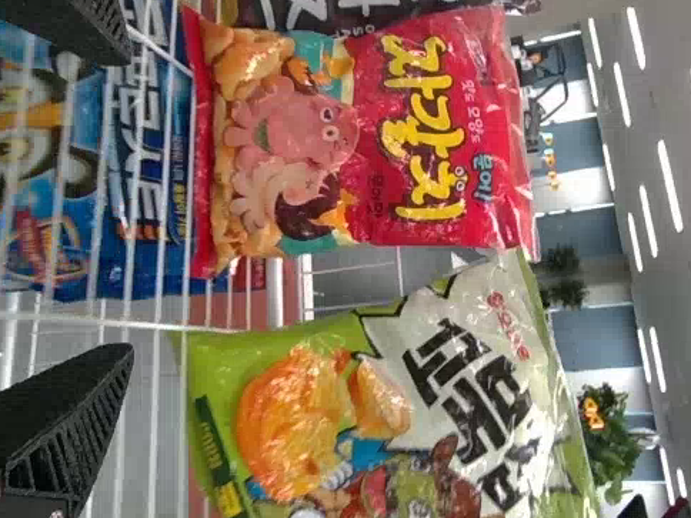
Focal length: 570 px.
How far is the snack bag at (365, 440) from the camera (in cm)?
32.0
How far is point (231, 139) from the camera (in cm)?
33.4
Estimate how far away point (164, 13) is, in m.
0.393
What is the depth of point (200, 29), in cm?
36.4
